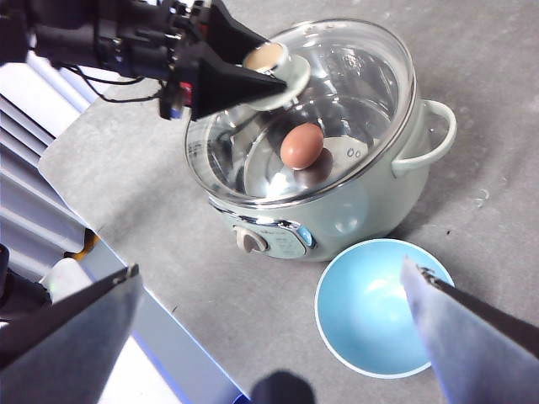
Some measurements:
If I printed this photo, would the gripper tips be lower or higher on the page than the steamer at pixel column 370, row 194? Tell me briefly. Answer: In the photo, the gripper tips appear lower than the steamer at pixel column 370, row 194.
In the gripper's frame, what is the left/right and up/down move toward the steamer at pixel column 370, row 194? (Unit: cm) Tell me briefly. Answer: Go 8.3 cm to the right and 4.2 cm down.
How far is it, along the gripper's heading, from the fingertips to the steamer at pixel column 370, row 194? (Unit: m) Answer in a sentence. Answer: To be level with the steamer at pixel column 370, row 194, the gripper must still advance 0.195 m.
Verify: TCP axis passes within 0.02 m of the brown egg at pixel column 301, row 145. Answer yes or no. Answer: No.
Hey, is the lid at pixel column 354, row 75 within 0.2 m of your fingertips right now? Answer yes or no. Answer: No.
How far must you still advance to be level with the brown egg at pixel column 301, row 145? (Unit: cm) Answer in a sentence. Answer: The remaining forward travel before the fingers are even with the brown egg at pixel column 301, row 145 is 29.6 cm.
